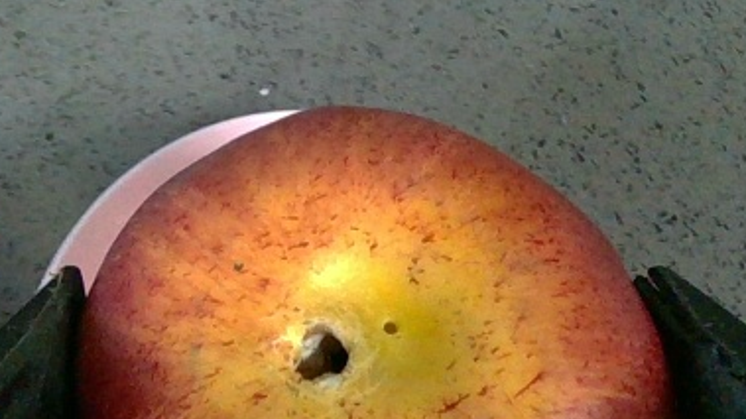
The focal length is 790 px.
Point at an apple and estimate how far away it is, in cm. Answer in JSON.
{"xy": [371, 368], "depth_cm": 7.8}
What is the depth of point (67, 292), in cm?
9.2
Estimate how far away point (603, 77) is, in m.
0.245
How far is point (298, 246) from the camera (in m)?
0.084
